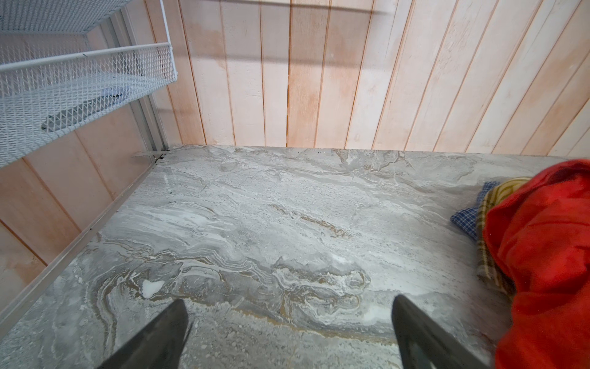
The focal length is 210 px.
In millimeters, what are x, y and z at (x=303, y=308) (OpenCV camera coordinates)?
(13, 106, 198)

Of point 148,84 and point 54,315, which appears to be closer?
point 54,315

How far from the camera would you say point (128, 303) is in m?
0.197

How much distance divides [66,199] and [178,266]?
0.713 ft

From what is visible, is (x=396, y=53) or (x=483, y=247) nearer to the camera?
(x=483, y=247)

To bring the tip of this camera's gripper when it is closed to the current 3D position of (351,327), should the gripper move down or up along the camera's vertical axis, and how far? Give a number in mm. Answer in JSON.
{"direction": "down", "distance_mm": 66}

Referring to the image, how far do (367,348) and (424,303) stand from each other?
0.253ft

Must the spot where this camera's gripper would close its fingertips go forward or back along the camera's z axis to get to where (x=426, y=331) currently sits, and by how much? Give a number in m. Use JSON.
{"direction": "back", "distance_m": 0.023}

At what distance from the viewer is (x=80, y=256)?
9.17 inches

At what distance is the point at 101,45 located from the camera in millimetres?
323

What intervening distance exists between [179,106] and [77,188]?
8.76 inches

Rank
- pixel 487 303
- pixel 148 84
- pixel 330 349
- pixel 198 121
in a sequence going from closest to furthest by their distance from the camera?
1. pixel 330 349
2. pixel 487 303
3. pixel 148 84
4. pixel 198 121

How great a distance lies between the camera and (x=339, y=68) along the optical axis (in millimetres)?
400

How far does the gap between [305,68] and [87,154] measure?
0.394 meters

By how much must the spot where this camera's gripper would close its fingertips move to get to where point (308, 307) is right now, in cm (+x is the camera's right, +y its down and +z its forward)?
(1.9, 5.6, 10.5)

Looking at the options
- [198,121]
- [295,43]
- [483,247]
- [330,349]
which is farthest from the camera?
[198,121]

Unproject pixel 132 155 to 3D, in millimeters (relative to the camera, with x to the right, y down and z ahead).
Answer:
(-314, -64, 413)

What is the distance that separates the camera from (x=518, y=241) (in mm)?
163

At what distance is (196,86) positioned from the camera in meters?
0.415

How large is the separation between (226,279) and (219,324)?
41 mm

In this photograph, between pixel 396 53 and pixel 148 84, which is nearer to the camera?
pixel 148 84

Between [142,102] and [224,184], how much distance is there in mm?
244

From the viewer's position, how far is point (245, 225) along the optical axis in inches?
10.89

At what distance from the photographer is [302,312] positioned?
0.642 feet

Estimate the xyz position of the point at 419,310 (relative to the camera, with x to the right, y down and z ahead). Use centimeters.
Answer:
(5.1, 4.4, 8.1)

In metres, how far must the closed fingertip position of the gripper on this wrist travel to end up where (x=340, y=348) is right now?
0.118

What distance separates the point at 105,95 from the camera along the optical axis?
229 millimetres
